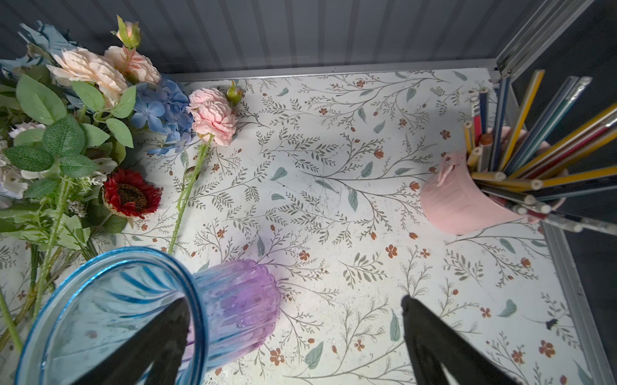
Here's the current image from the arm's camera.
Query: Does the pink flower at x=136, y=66 have a width smaller than 2 centimeters?
A: No
B: Yes
Result: A
Query: the spot where the pink flower at x=136, y=66 is: what camera-relative move (left/right, up/down, forward/back) gets the green stem at x=204, y=146 there?
A: 7 centimeters to the right / 9 centimeters up / 7 centimeters back
B: 7 centimeters to the left / 9 centimeters down / 7 centimeters back
C: 7 centimeters to the right / 9 centimeters down / 7 centimeters back
D: 7 centimeters to the left / 9 centimeters up / 7 centimeters back
Result: D
